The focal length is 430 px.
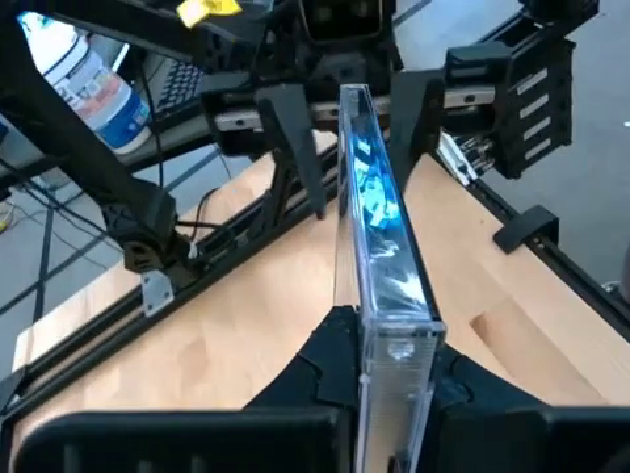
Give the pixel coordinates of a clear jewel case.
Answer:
(378, 250)

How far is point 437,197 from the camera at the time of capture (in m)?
0.495

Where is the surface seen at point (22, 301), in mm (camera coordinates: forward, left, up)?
(2439, 1682, -374)

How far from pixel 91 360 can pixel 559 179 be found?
53.65 inches

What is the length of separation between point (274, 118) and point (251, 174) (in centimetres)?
45.7

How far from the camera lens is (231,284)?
1.895 feet

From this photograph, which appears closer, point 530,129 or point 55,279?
point 530,129

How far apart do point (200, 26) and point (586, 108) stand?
1526 millimetres

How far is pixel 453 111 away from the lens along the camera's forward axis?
0.283 m

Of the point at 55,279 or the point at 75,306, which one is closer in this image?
the point at 75,306

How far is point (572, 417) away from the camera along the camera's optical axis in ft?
0.114

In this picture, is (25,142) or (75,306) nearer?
(75,306)

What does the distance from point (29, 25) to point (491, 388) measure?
0.802 m

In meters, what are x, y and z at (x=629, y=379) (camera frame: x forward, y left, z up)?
(0.321, -0.242, -0.110)

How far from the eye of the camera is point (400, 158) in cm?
21.4

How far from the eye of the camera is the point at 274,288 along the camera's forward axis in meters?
0.538

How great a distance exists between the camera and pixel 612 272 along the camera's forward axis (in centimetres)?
112.1

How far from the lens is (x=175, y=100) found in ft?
2.402
